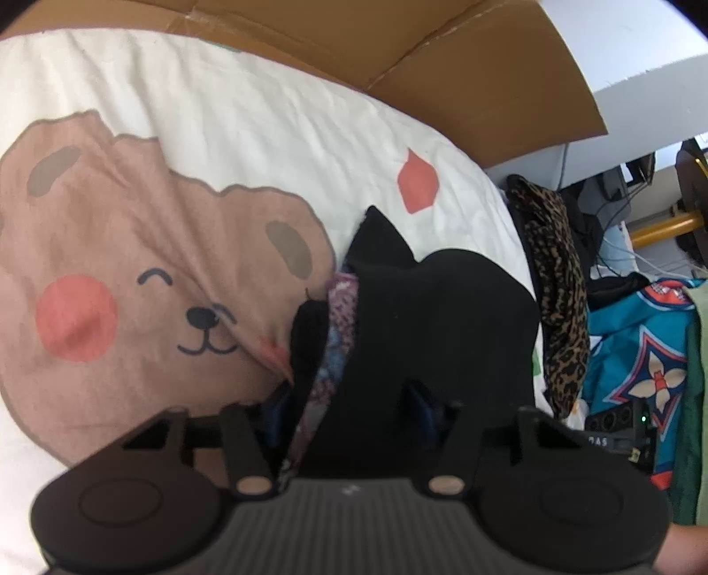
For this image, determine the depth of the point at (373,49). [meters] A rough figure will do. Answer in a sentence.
The depth of the point at (373,49) is 0.25 meters.
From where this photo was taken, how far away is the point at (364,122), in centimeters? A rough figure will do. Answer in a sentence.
The estimated depth of the point at (364,122) from the camera is 26 centimeters.
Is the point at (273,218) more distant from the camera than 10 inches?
no
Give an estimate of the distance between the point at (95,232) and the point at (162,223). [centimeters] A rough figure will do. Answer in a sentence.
The straight-line distance between the point at (95,232) and the point at (162,223) is 3 centimeters.
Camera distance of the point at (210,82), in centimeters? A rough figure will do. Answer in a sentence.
Along the camera's viewing axis, the point at (210,82) is 17 centimeters out.
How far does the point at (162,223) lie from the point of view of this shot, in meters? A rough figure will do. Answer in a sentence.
From the lens, the point at (162,223) is about 0.13 meters away.
